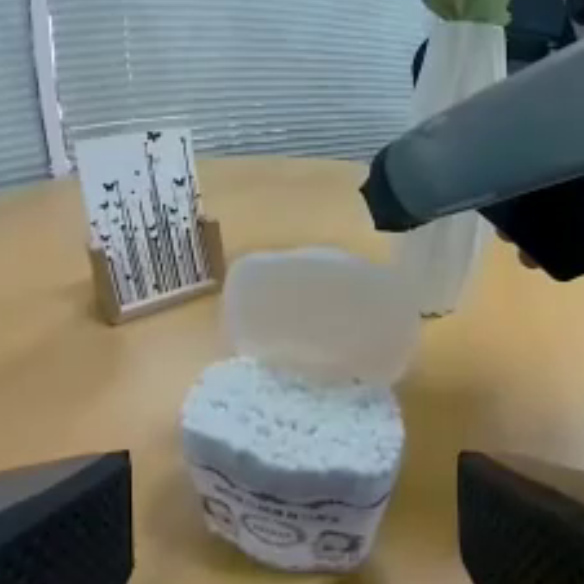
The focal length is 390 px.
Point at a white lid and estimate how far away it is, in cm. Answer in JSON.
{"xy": [321, 311], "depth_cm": 13.5}
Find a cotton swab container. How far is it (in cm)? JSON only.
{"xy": [293, 430], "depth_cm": 11.1}
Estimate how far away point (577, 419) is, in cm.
20.1
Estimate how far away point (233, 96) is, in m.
0.860
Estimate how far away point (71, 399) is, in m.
0.209
